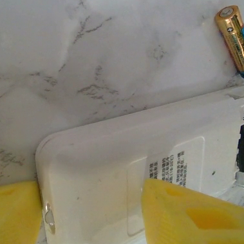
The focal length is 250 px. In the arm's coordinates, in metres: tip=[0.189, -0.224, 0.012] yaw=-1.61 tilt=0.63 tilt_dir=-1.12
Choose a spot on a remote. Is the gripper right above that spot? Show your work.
Remote: pixel (101, 165)
Spot straight below the gripper: (89, 190)
Error right in the picture ~ -0.003 m
Error up in the picture ~ 0.015 m
Picture right, in the arm's axes = (cos(yaw), sin(yaw)) = (cos(-1.61), sin(-1.61)) = (-0.039, -0.999)
Picture up, in the arm's axes = (-sin(yaw), cos(yaw)) = (0.999, -0.039)
Move = error right * picture right + error up * picture up = -0.003 * (-0.039, -0.999) + 0.015 * (0.999, -0.039) = (0.015, 0.002) m
Target = tip + move = (0.189, -0.224) + (0.015, 0.002) = (0.204, -0.222) m
Distance to move = sqrt(0.015**2 + 0.002**2) = 0.015 m
Lined up (within 0.02 m)? 0.015 < 0.02, so yes
